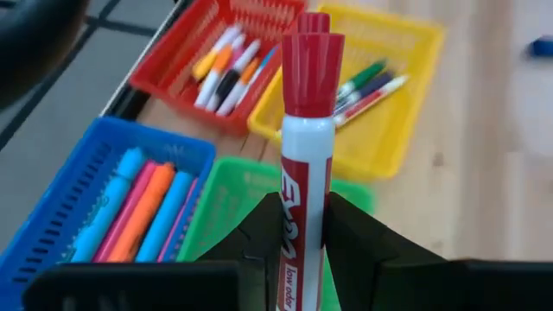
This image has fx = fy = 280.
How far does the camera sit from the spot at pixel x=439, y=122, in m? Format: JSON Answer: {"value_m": 0.261}
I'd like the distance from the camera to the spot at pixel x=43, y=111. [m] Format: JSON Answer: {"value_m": 1.415}
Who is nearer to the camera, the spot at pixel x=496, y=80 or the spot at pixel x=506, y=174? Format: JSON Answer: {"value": "spot at pixel x=506, y=174"}
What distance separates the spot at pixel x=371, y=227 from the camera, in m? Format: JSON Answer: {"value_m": 0.075}
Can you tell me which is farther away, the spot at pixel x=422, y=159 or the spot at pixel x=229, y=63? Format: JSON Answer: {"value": "spot at pixel x=229, y=63"}
